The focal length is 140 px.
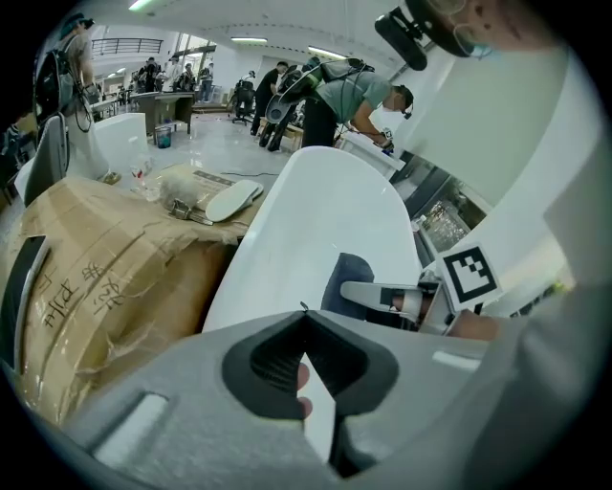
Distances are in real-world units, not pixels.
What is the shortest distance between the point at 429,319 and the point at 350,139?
3.868 ft

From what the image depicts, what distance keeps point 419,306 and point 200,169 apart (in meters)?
0.836

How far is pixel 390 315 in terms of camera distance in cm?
14.6

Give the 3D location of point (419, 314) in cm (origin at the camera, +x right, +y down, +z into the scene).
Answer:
(11.7, 7.3, 11.9)

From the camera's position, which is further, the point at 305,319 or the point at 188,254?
the point at 188,254

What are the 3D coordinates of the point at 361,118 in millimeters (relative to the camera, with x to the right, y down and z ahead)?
(420, -956, 844)

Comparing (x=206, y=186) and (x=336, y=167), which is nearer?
(x=206, y=186)

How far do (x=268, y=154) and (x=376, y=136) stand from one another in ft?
5.640

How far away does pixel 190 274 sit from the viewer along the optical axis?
7.28 inches

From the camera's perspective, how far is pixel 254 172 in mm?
1601

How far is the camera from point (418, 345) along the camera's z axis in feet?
0.171

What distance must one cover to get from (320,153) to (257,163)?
1440mm

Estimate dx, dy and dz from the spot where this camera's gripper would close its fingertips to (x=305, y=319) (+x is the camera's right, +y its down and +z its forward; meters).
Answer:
(-0.009, 0.000, -0.014)

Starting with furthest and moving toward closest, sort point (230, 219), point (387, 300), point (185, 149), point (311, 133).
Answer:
point (185, 149)
point (311, 133)
point (230, 219)
point (387, 300)

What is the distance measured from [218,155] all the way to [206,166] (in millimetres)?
336

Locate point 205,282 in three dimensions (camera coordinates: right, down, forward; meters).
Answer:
(-0.179, 0.068, 0.220)

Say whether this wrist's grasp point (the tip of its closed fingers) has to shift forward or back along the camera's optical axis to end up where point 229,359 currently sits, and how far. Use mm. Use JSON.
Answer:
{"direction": "back", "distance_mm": 61}

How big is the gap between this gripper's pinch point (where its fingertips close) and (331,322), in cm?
2.7

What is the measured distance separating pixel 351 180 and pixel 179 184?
801 mm

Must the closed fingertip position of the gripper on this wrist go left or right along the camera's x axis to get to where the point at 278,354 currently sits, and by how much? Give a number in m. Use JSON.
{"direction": "left", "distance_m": 0.024}

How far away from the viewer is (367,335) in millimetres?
68

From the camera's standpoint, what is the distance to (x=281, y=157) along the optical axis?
83.63 inches

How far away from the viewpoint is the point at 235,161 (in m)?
1.631

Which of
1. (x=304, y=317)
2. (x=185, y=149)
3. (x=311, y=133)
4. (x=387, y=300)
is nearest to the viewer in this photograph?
(x=304, y=317)

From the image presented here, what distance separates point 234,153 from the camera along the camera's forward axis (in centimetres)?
174.3

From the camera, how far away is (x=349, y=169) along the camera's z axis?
758mm

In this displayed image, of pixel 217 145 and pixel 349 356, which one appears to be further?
pixel 217 145
